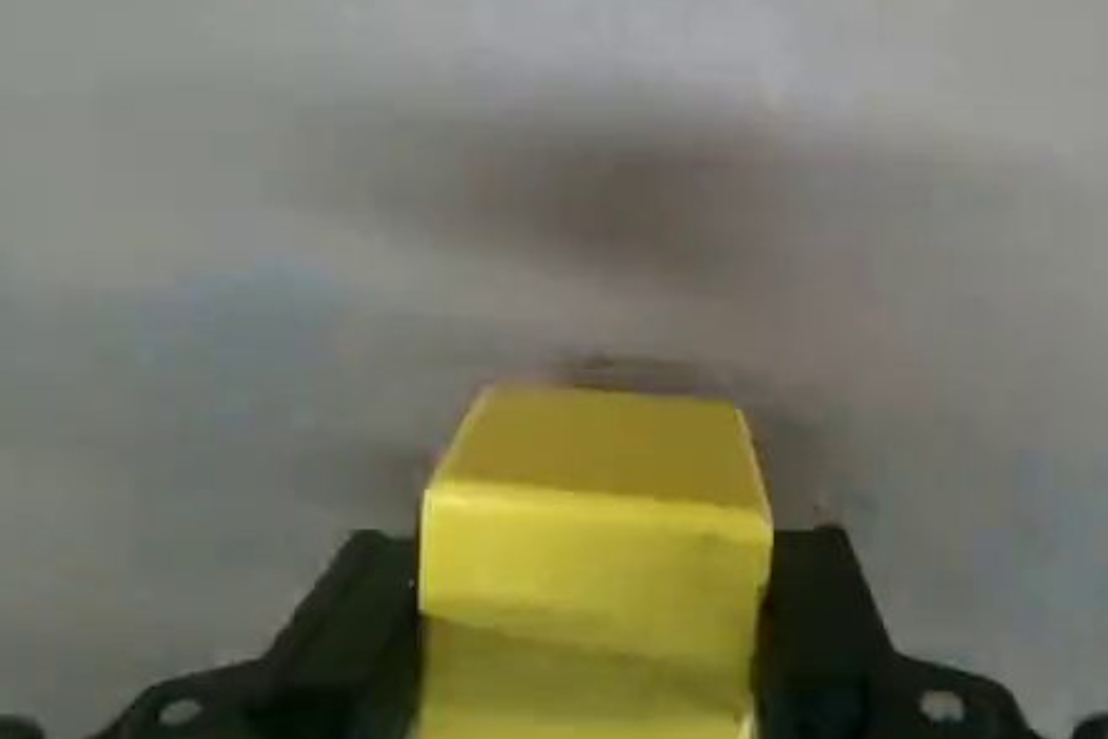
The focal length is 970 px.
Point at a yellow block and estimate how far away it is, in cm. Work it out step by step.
Pixel: (595, 523)
Endpoints: (419, 584), (757, 610)
Size in the image = √((757 − 419)² + (610 − 584)²) = 339 px
Physical size ≈ 4.3 cm
Distance from the camera = focal length × physical size ÷ size in the image = 970 × 4.3 ÷ 339 = 12.3 cm
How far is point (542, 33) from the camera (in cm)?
21.7
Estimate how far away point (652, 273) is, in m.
0.23
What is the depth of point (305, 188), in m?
0.22
